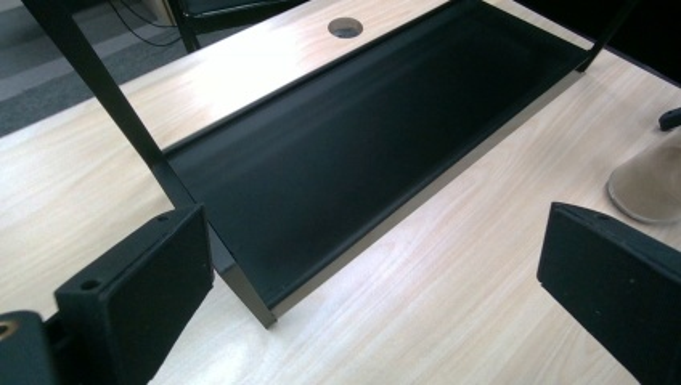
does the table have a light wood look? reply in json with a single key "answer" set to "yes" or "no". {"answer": "yes"}
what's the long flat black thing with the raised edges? it's a black tray-like shelf sitting on the table.
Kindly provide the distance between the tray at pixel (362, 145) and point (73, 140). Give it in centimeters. 31.1
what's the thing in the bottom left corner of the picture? it's one of the gripper's black fingers.
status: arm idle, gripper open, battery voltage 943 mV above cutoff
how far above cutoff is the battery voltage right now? the battery voltage is 943 mV above cutoff.
